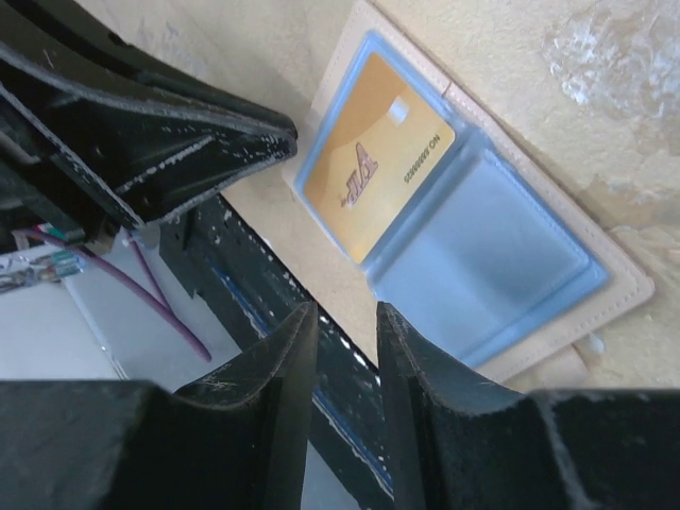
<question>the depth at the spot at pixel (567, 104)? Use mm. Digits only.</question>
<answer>136</answer>
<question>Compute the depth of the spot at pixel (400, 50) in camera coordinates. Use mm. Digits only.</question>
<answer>171</answer>
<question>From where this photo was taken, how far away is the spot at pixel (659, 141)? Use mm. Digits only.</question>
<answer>123</answer>
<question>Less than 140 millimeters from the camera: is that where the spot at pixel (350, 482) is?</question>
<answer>no</answer>
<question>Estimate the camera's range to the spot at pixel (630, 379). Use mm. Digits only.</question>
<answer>150</answer>
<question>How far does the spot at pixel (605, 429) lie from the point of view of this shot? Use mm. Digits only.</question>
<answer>31</answer>
